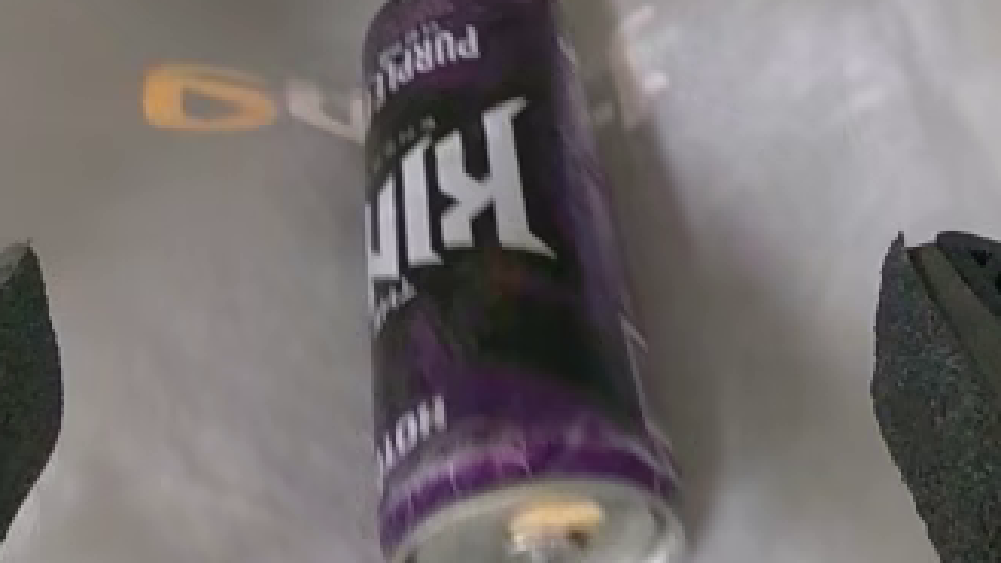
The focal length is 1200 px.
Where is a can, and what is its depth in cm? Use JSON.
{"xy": [521, 448], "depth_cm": 20.7}
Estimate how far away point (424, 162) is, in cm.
25.7
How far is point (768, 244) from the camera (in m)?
0.291
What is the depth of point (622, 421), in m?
0.216
